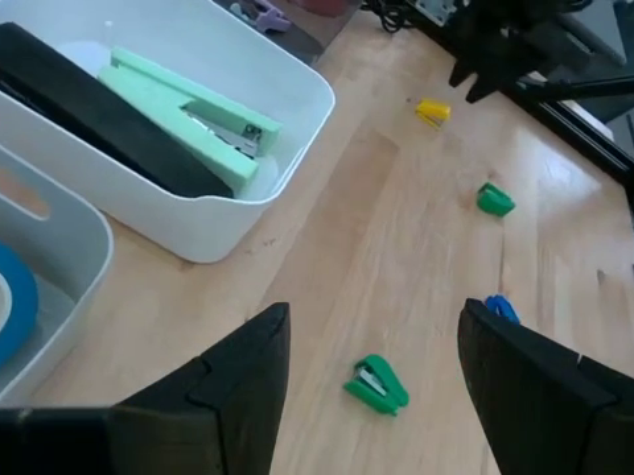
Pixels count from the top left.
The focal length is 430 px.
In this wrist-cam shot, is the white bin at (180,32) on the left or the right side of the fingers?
Left.
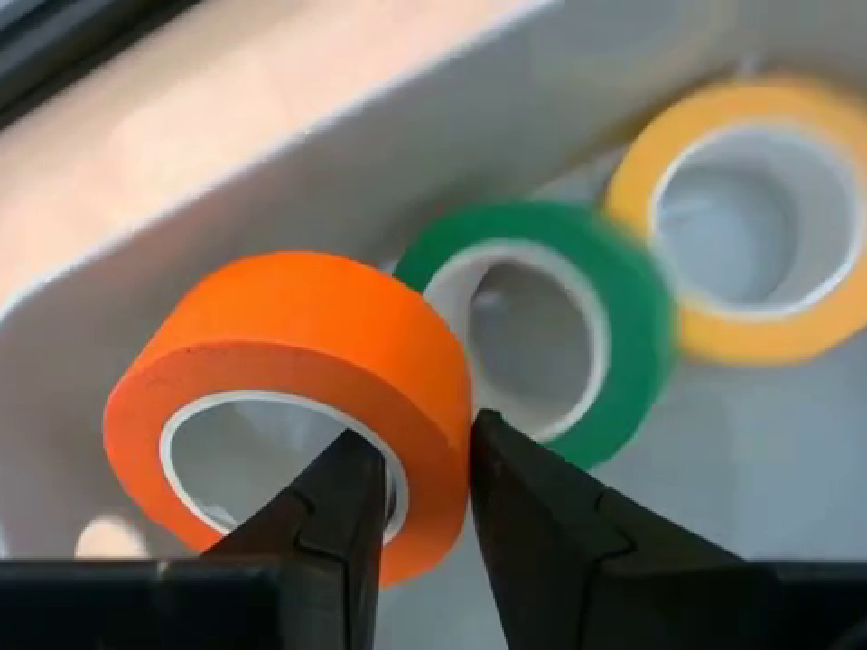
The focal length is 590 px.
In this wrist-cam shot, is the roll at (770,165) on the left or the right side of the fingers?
Right.
